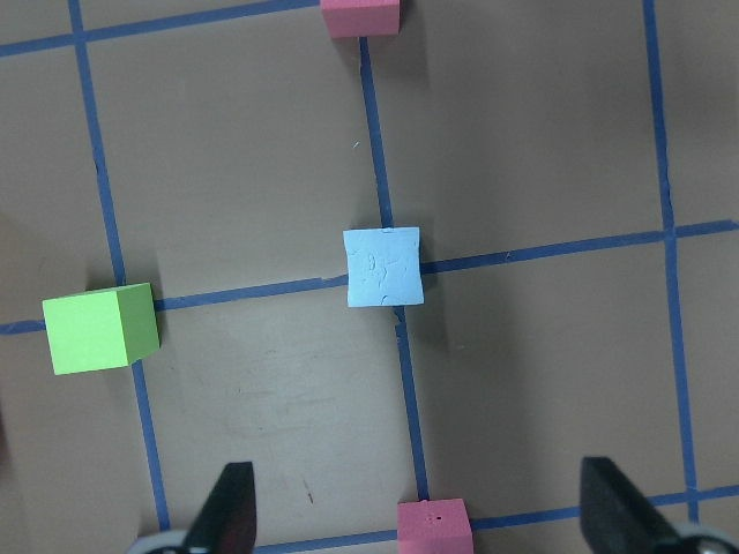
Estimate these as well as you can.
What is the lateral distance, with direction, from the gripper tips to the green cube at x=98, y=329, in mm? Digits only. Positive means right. -232
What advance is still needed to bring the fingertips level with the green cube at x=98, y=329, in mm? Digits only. 268
